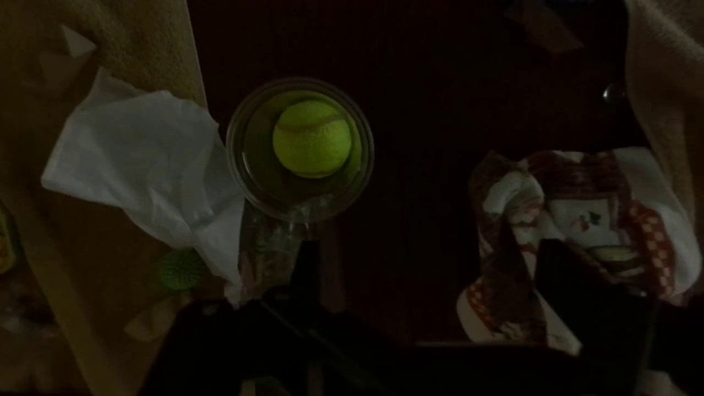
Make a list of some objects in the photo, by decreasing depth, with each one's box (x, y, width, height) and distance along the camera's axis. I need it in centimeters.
tan towel: [0, 0, 205, 396]; 39.5 cm
green spiky ball: [160, 248, 47, 42]; 37.2 cm
white paper napkin: [42, 68, 203, 228]; 33.3 cm
tan towel: [626, 0, 78, 236]; 32.3 cm
patterned kitchen towel: [457, 147, 244, 208]; 31.7 cm
clear plastic cup: [226, 78, 148, 145]; 30.0 cm
yellow tennis ball: [273, 100, 78, 78]; 27.4 cm

